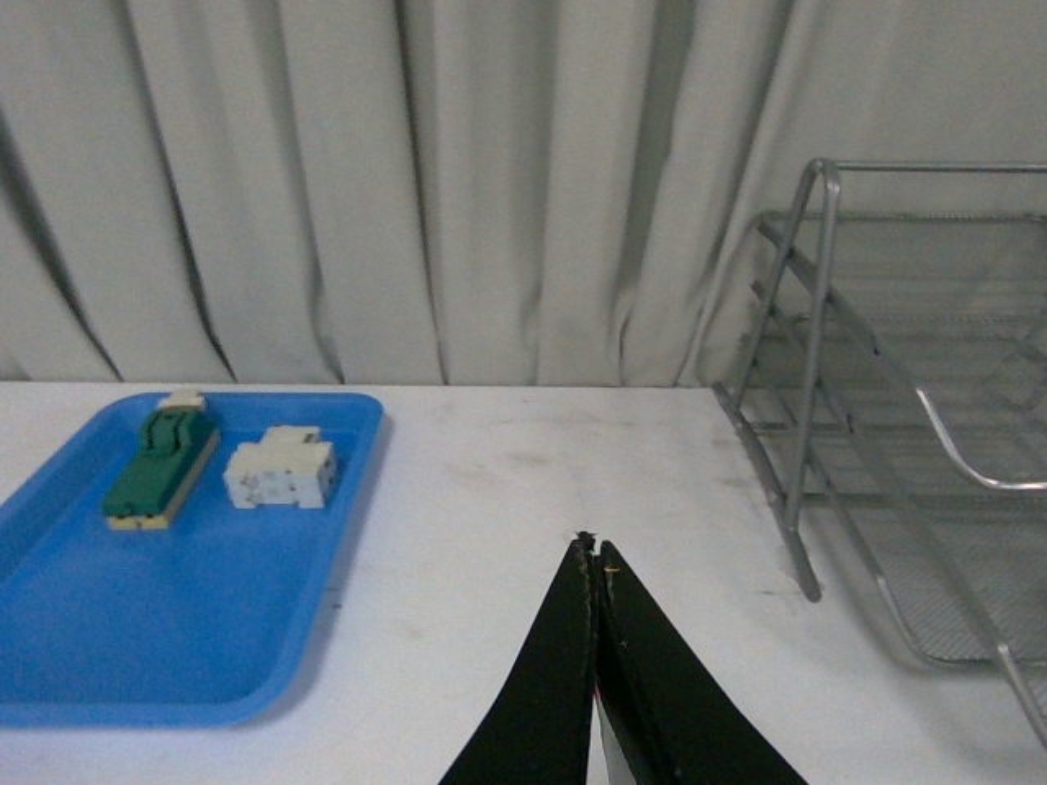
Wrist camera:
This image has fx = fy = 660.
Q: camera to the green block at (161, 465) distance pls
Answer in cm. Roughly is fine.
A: 52
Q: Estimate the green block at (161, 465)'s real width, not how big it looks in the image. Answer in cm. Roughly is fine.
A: 5
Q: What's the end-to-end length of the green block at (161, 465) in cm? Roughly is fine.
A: 12
